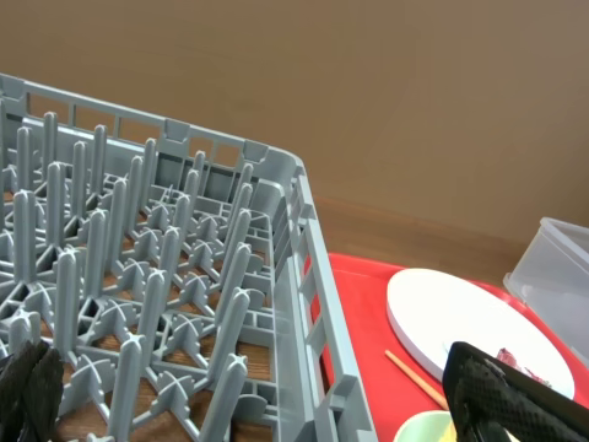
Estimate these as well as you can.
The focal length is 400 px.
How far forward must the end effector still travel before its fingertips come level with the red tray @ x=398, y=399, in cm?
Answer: 15.7
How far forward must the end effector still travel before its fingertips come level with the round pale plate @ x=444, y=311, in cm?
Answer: 28.7
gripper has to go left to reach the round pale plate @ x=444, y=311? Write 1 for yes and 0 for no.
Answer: 0
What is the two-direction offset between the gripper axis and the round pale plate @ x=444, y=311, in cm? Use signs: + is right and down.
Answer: (+21.6, +21.4)
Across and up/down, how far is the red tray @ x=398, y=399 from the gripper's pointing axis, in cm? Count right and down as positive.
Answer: (+12.0, +20.2)
